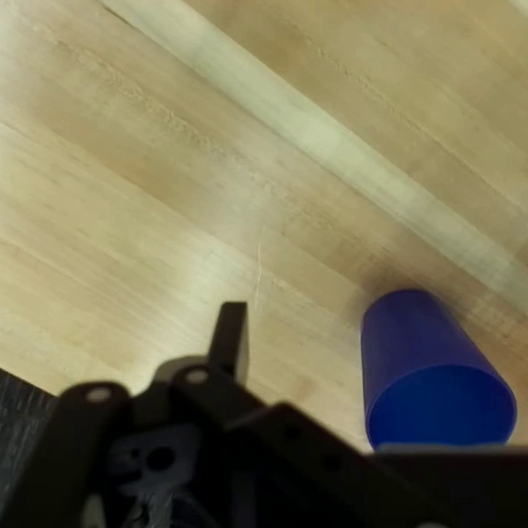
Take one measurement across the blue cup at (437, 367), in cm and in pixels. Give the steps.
True size ≈ 7.2 cm
Opposite edges: (362, 370), (492, 365)
Apparent size = √((492 - 362)² + (370 - 365)²) = 130 px
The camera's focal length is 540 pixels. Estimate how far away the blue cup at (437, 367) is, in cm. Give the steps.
Depth = focal length · true size / apparent size = 540 · 7.2 / 130 = 29.9 cm
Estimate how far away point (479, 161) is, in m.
0.329
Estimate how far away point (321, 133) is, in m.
0.320
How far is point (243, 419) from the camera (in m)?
0.094
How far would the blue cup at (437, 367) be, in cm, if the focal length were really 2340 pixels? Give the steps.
Depth = focal length · true size / apparent size = 2340 · 7.2 / 130 = 129.6 cm
